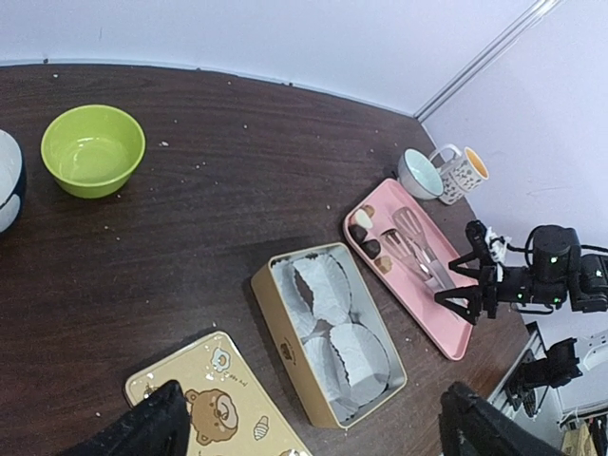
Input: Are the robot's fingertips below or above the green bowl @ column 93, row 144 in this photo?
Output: Below.
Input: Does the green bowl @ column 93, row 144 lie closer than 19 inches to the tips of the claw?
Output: Yes.
